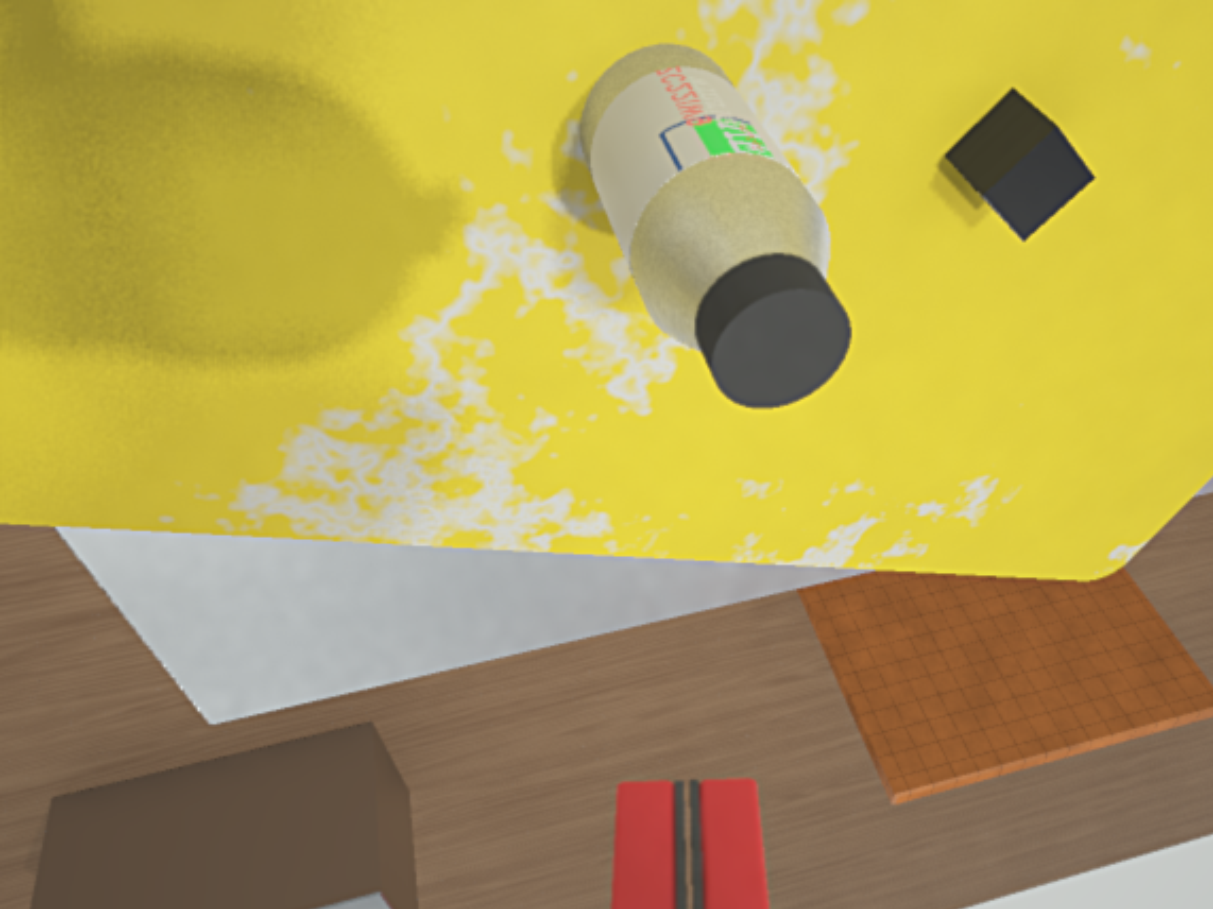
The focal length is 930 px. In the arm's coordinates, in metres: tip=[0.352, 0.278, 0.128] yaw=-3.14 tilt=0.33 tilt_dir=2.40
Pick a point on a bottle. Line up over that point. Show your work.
Bottle: pixel (714, 226)
Going straight down, the gripper lands at: (498, 146)
Error right in the image ~ 0.037 m
Error up in the image ~ 0.015 m, after correcting for the viewing angle (in raw pixels, the point is below the landing spot)
Image right, in the arm's axes = (cos(yaw), sin(yaw)) = (cos(-3.14), sin(-3.14)) = (-1.000, -0.002)
Image up, in the arm's axes = (-sin(yaw), cos(yaw)) = (0.002, -1.000)
Move = error right * image right + error up * image up = 0.037 * (-1.000, -0.002) + 0.015 * (0.002, -1.000) = (-0.037, -0.015) m
Goal = tip + move = (0.352, 0.278) + (-0.037, -0.015) = (0.315, 0.263) m
Length of the move = sqrt((-0.037)**2 + (-0.015)**2) = 0.040 m
Lined up before moving (within 0.02 m)? 0.040 >= 0.02, so no
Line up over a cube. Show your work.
Cube: pixel (1020, 164)
Going straight down, the gripper lands at: (498, 146)
Error right in the image ~ 0.143 m
Error up in the image ~ -0.013 m
Image right, in the arm's axes = (cos(yaw), sin(yaw)) = (cos(-3.14), sin(-3.14)) = (-1.000, -0.002)
Image up, in the arm's axes = (-sin(yaw), cos(yaw)) = (0.002, -1.000)
Move = error right * image right + error up * image up = 0.143 * (-1.000, -0.002) + (-0.013) * (0.002, -1.000) = (-0.143, 0.013) m
Goal = tip + move = (0.352, 0.278) + (-0.143, 0.013) = (0.209, 0.291) m
Length of the move = sqrt((-0.143)**2 + 0.013**2) = 0.144 m
Lined up before moving (within 0.02 m)? 0.144 >= 0.02, so no
